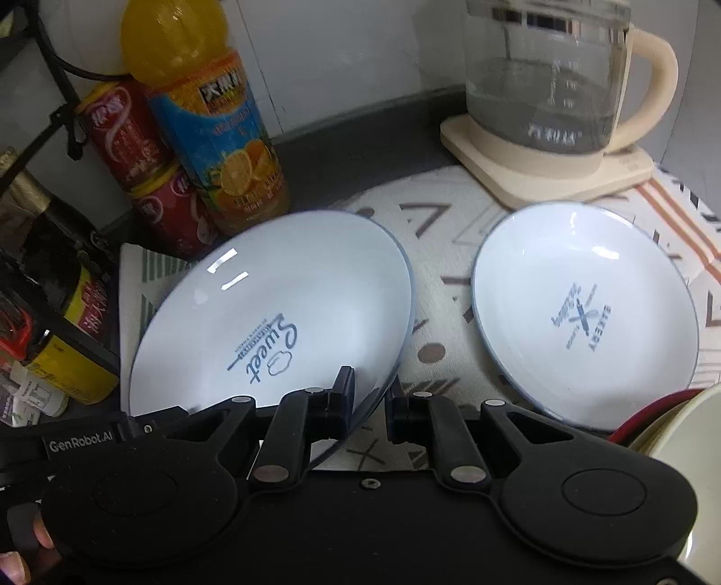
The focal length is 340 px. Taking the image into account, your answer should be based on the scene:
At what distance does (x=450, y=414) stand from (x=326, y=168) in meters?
0.29

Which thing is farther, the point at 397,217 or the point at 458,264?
the point at 397,217

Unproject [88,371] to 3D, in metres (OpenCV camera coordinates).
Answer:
(-0.203, 0.053, 0.172)

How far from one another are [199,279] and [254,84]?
0.661 ft

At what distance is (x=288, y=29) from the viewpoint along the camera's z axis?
230 millimetres

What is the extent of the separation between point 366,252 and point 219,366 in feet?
0.38

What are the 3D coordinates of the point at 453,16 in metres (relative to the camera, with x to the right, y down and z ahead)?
(0.089, -0.305, 0.260)

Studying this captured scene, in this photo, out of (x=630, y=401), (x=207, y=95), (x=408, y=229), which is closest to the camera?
(x=630, y=401)

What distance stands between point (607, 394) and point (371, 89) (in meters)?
0.35

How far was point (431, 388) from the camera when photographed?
19.4 centimetres

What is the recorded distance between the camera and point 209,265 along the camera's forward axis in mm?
214

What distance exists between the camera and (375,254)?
187 mm

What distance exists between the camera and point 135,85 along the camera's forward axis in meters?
0.18

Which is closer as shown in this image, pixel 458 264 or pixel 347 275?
pixel 347 275

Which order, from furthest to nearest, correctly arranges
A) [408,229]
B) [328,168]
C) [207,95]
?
[328,168] > [408,229] > [207,95]

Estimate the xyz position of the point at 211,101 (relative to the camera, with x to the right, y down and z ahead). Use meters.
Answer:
(-0.112, -0.138, 0.187)

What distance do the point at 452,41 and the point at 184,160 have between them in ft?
1.00

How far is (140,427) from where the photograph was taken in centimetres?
12.2

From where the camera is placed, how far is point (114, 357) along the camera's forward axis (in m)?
0.18

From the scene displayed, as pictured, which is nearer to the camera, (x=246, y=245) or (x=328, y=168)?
(x=246, y=245)

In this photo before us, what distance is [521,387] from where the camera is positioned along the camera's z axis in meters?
0.16

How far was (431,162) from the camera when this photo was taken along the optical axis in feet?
1.01

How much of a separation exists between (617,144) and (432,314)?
0.26m
